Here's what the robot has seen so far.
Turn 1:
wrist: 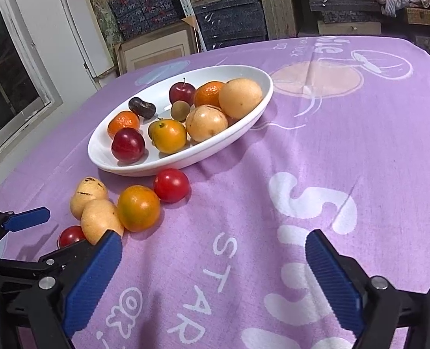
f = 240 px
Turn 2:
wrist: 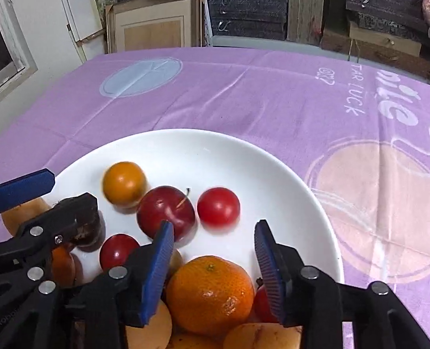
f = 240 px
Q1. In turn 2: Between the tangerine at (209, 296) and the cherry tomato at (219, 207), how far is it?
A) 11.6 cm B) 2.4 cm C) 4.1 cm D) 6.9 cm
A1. D

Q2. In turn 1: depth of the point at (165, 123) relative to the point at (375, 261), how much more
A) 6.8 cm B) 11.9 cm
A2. B

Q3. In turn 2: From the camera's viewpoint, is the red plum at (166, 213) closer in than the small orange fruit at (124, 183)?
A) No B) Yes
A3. B

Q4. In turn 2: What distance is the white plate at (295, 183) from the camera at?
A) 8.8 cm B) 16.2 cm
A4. B

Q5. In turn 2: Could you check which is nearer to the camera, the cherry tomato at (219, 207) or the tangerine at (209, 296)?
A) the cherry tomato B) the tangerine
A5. B

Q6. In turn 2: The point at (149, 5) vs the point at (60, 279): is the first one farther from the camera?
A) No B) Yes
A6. B

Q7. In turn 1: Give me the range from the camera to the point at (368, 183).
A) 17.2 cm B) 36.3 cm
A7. A

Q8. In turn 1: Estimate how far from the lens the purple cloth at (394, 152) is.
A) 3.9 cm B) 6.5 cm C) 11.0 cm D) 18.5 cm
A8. D

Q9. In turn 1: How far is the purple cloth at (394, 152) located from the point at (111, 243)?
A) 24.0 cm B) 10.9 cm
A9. A

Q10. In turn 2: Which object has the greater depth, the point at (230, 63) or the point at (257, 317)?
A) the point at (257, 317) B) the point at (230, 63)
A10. B

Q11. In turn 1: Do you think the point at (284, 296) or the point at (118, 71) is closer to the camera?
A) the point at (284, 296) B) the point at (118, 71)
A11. A

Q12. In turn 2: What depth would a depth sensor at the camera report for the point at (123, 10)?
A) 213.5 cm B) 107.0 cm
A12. B

